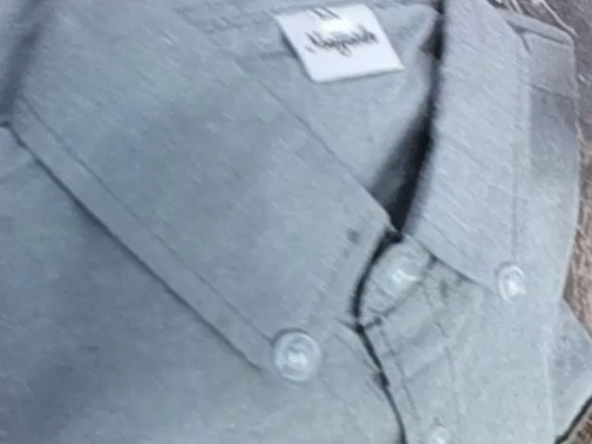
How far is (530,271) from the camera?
0.207 m

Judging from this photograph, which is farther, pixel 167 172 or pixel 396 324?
pixel 396 324

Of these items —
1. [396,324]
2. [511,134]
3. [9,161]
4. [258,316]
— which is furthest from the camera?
[511,134]

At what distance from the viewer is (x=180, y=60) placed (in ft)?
0.413

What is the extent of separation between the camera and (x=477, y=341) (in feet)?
0.603

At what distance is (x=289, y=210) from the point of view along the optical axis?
14.0cm

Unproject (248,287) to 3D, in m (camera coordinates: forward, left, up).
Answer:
(0.136, 0.011, -0.015)

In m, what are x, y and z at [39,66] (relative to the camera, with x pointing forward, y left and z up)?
(0.116, 0.055, 0.035)

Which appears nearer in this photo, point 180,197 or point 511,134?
point 180,197

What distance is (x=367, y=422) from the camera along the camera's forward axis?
15.6 cm

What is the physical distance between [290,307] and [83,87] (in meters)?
0.071

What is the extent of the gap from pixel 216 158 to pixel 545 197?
0.157 metres

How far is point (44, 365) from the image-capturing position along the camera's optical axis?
114 millimetres

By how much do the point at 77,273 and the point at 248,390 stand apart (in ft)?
0.167

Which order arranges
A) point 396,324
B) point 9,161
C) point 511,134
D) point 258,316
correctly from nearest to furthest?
point 9,161, point 258,316, point 396,324, point 511,134

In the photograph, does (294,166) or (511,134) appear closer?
(294,166)

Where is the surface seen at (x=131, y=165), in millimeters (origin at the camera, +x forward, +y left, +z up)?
(123, 36, 13)

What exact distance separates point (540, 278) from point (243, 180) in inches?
5.55

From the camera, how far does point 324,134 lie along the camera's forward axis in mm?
151

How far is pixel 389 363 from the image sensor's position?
0.523ft

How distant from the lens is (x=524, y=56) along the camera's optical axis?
20.4cm

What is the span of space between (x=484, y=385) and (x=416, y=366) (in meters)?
0.038

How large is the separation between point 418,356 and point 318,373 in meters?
0.035
